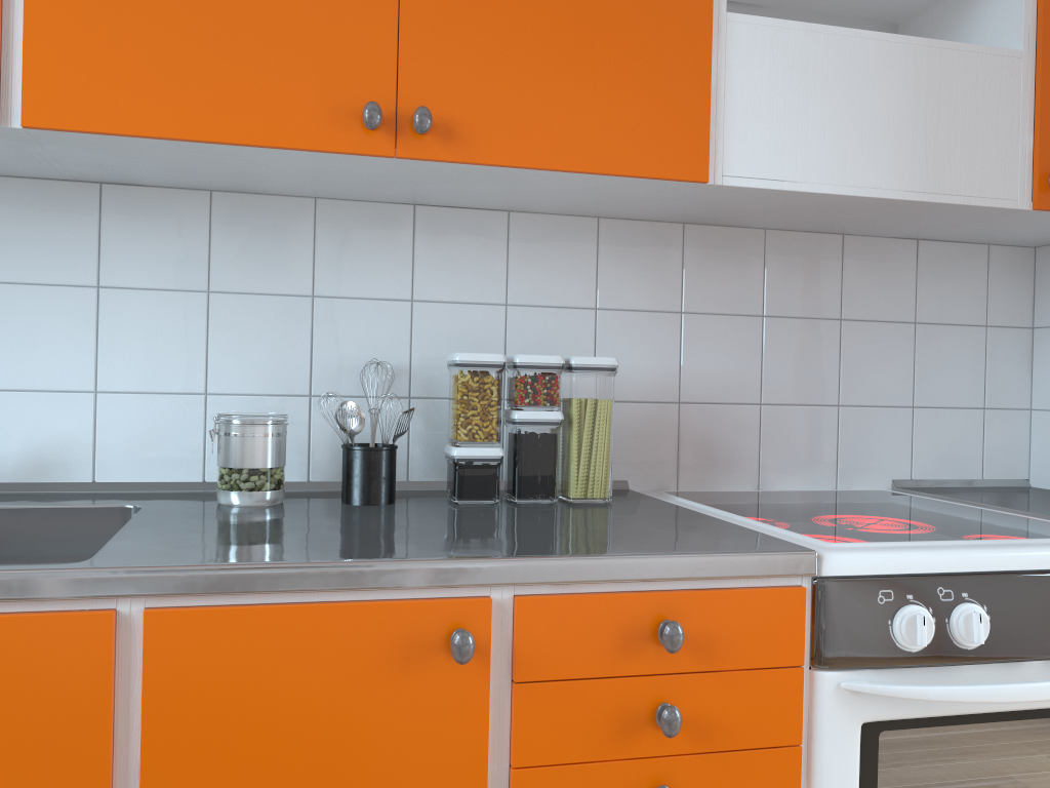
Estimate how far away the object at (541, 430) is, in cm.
162.9
